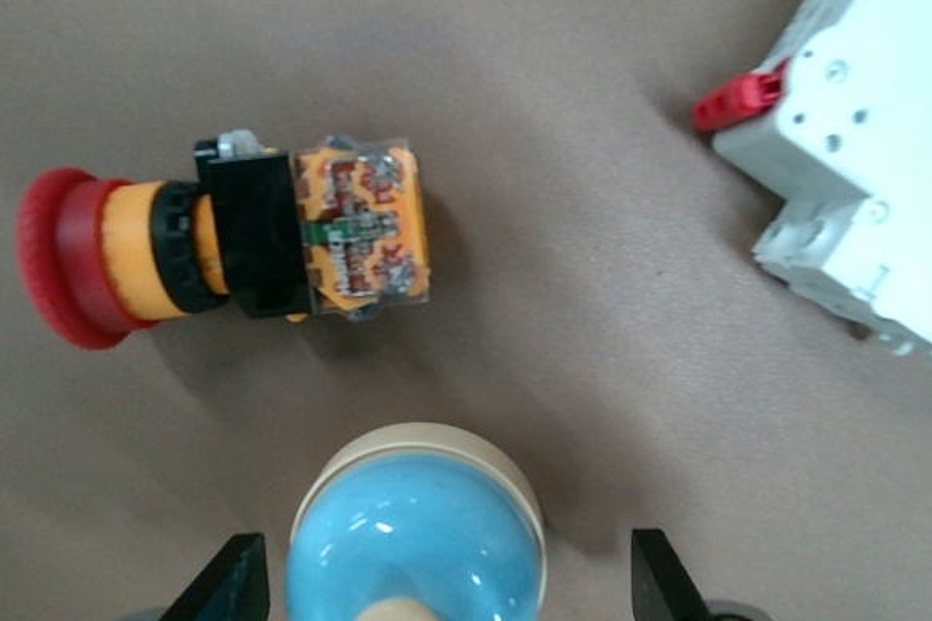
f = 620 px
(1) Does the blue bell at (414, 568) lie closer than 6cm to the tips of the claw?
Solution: yes
